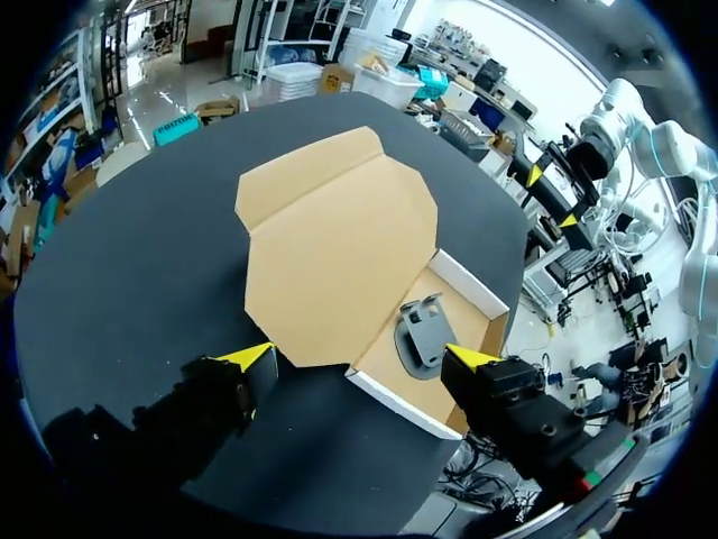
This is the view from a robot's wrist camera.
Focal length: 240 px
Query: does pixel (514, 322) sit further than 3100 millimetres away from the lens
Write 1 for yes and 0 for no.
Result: 0
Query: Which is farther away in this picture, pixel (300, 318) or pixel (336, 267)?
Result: Pixel (336, 267)
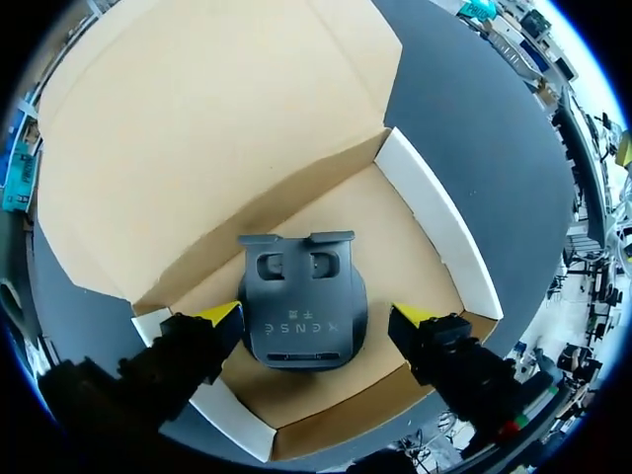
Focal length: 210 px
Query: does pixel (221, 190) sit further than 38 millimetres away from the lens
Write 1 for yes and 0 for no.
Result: 1
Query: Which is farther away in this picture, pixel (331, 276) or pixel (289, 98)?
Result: Pixel (331, 276)
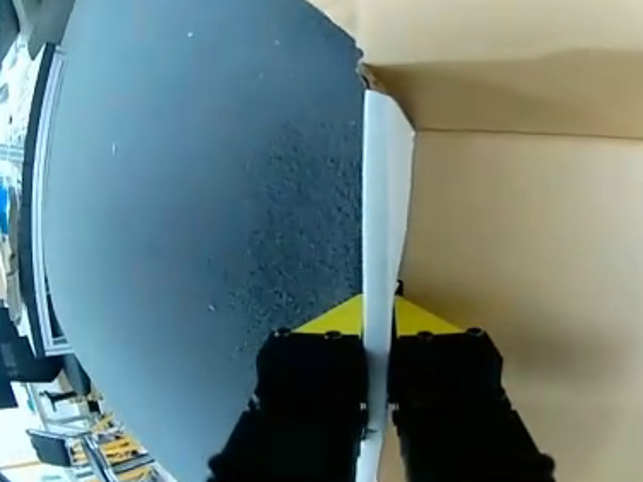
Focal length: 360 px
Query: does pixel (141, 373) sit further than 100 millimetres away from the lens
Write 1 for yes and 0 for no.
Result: 1
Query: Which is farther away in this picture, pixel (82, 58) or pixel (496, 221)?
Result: Pixel (82, 58)
